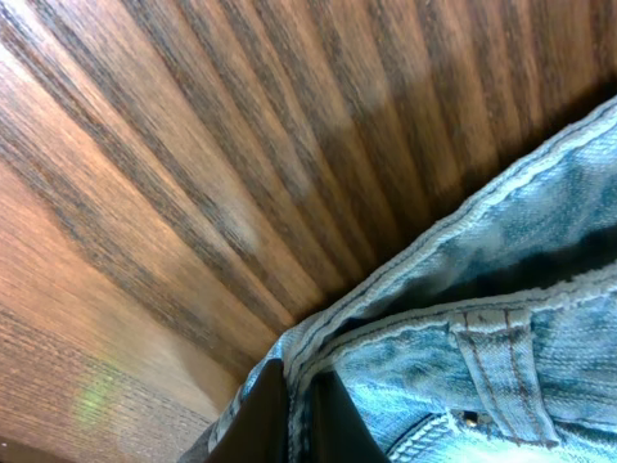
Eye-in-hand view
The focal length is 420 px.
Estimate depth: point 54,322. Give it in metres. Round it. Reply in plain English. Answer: Depth: 0.11 meters.
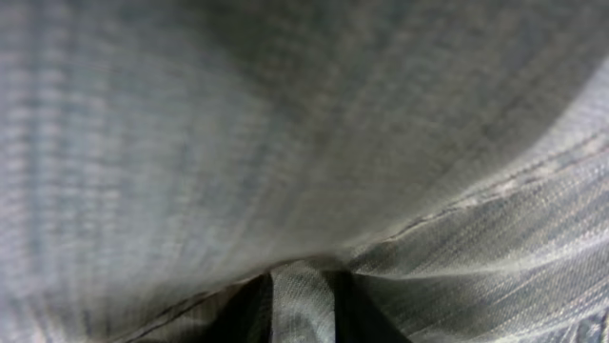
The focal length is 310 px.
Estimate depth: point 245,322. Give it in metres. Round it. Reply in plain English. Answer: Depth: 0.06 meters.
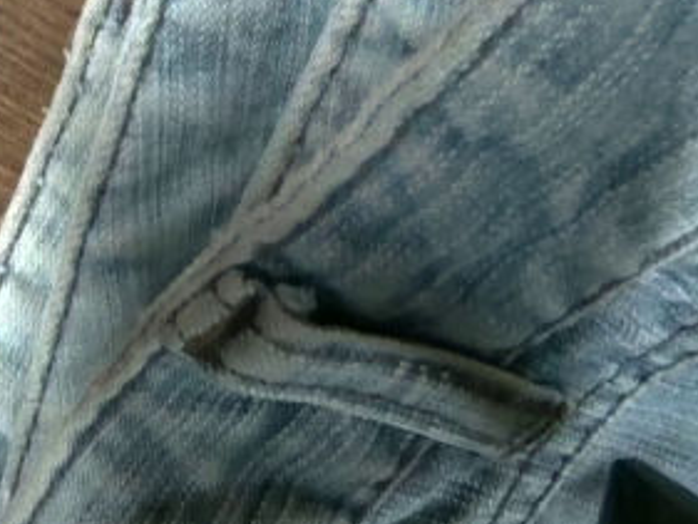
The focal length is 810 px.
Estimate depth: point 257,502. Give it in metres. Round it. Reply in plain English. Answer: Depth: 0.13 meters.
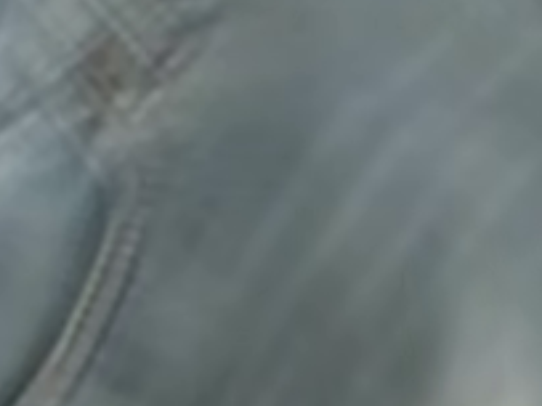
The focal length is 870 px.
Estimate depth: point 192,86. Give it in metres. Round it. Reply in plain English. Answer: Depth: 0.21 meters.
